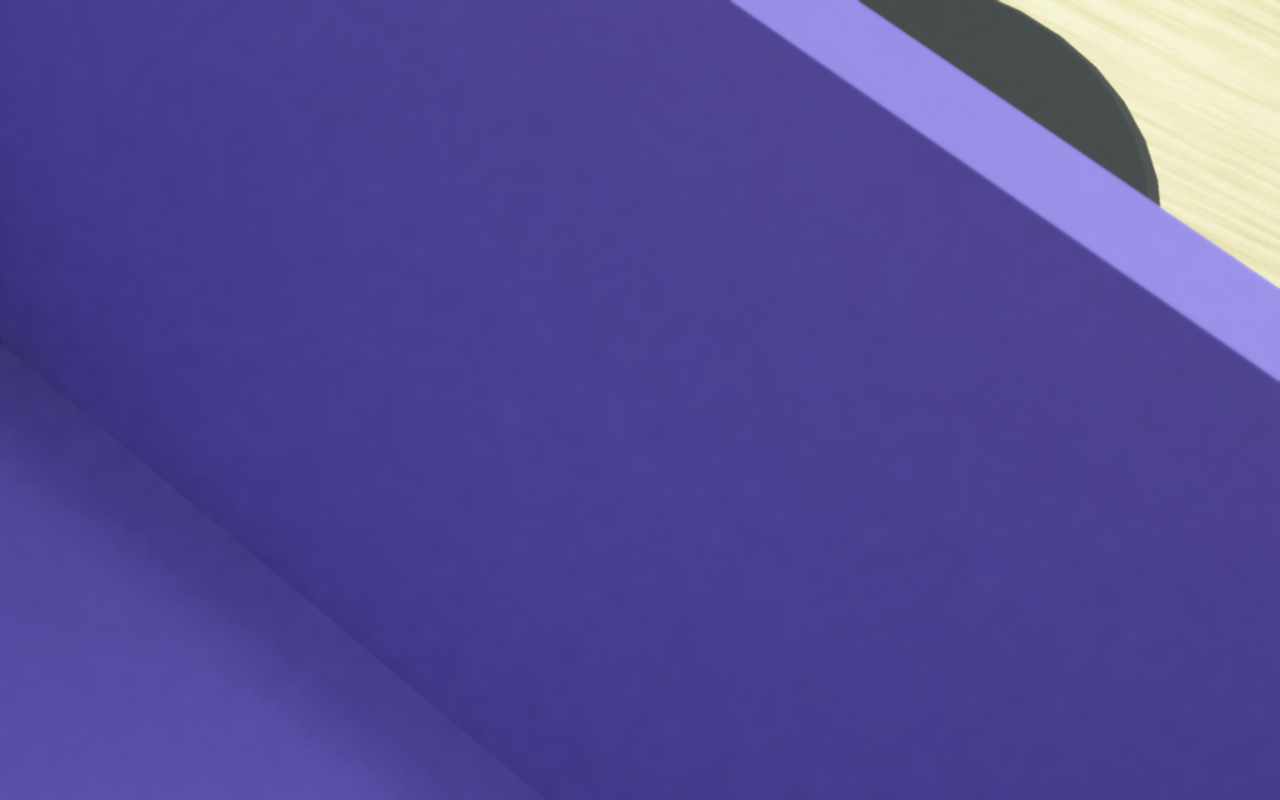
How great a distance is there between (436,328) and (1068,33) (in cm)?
21.6

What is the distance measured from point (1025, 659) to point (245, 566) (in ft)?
0.661

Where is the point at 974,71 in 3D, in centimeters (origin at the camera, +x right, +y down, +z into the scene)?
(4.7, -4.6, 46.5)

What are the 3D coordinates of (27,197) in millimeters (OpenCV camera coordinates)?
(-95, -31, 515)

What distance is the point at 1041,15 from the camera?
2.024 ft

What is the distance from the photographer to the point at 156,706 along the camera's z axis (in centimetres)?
53.3

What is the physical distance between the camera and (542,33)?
36.3 cm

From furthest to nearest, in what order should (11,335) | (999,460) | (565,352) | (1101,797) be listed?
(11,335) > (565,352) > (1101,797) > (999,460)

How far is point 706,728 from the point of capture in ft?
1.502

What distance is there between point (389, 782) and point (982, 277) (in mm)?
220

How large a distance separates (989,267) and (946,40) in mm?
144

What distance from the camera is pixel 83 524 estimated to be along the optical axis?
1.811 ft

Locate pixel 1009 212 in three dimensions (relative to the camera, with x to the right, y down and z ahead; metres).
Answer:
(0.035, -0.018, 0.320)

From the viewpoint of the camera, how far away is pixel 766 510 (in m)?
0.400

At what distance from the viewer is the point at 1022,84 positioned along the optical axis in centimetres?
46.4

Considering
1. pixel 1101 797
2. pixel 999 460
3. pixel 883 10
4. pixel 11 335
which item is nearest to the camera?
pixel 999 460

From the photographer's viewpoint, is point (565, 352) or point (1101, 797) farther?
point (565, 352)

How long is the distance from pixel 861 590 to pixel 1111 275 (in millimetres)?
90

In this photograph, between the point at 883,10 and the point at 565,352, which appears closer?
the point at 565,352

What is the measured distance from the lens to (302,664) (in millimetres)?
537

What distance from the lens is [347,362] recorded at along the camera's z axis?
465 mm

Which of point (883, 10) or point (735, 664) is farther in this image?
point (883, 10)
